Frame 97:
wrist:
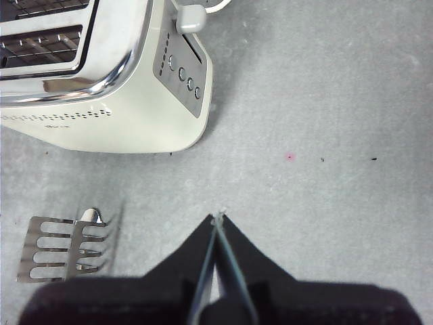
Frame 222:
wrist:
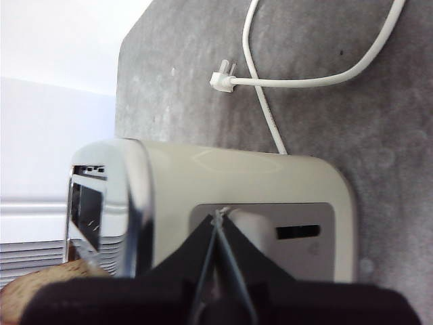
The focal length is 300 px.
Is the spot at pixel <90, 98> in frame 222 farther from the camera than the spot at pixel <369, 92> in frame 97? yep
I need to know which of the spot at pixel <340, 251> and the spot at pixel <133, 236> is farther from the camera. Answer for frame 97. spot at pixel <133, 236>
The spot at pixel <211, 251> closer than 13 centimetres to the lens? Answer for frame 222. yep
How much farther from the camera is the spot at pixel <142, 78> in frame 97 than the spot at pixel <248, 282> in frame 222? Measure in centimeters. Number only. 17.8
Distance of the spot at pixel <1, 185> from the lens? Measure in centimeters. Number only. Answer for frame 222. 131.0
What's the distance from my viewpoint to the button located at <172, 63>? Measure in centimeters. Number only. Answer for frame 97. 29.2
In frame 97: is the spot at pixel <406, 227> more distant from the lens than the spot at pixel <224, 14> nope
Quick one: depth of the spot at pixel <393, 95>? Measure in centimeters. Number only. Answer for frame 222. 22.5
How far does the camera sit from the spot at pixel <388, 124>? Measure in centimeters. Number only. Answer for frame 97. 33.7
